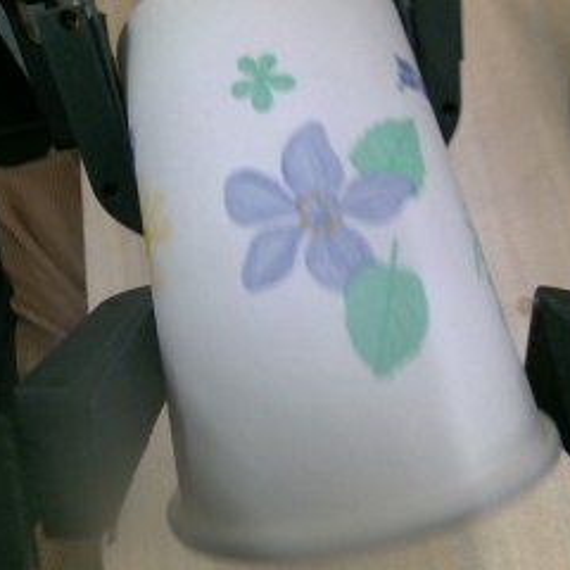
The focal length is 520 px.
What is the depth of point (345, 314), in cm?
7.0
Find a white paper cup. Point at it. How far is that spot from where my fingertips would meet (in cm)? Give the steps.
Where the fingertips would meet: pixel (341, 314), depth ≈ 11.2 cm
White paper cup: pixel (362, 431), depth ≈ 6.9 cm
Ahead = object depth - fingertip depth = 6.9 - 11.2 = -4.3 cm
Right of the fingertips ≈ -0.1 cm
Down from the fingertips ≈ 1.3 cm
Distance = √(ahead² + right² + down²) = √((-4.3)² + (-0.1)² + 1.3²) = 4.5 cm
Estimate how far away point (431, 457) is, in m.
0.07
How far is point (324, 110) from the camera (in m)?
0.08
